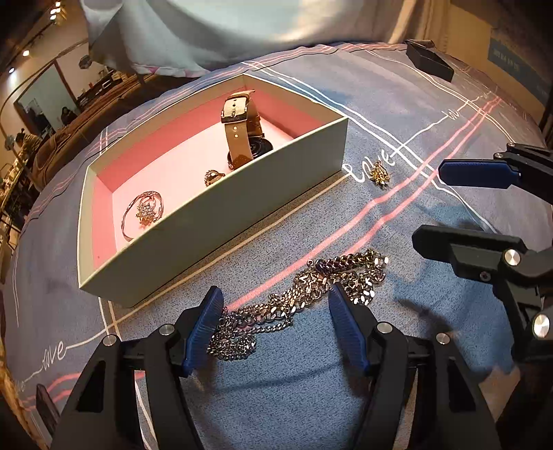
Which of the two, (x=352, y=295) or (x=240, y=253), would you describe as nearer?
(x=352, y=295)

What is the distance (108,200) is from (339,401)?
26.0 cm

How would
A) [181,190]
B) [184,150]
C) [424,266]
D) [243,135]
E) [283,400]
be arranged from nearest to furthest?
[283,400] → [424,266] → [243,135] → [181,190] → [184,150]

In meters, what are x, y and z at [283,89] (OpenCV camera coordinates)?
(0.006, -0.119, 0.147)

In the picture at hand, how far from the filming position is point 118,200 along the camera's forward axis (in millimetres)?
178

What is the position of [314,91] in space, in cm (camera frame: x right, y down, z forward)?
(5.2, -19.7, 24.4)

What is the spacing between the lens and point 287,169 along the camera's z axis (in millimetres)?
121

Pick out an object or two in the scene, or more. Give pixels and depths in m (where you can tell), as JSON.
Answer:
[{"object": "gold brooch", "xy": [379, 175], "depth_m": 0.151}, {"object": "tan strap", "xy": [242, 138], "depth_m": 0.139}, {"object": "star charm", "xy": [143, 211], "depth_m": 0.163}, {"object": "small gold ring", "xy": [213, 177]}, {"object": "open box", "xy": [242, 215], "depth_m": 0.127}, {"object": "black box", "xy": [429, 61]}]

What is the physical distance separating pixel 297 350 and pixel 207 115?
23.3 cm

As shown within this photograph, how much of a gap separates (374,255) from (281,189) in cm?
7.2

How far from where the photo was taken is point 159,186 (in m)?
0.177

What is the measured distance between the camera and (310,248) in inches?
5.16

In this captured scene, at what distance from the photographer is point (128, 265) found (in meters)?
0.096

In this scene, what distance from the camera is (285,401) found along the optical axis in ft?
0.286

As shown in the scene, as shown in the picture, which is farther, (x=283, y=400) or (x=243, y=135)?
(x=243, y=135)

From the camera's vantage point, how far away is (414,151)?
173 mm

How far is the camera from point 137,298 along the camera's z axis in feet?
0.394

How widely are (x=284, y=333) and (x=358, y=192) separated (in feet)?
0.358
